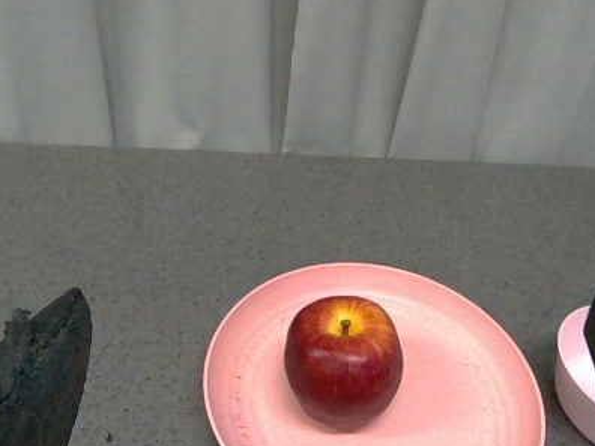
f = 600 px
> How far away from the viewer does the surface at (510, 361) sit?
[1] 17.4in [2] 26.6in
1
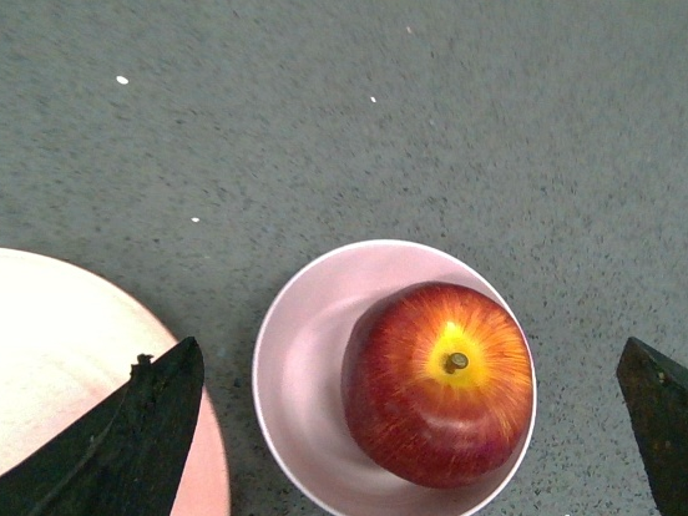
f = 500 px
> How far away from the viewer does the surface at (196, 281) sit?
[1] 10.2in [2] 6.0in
1
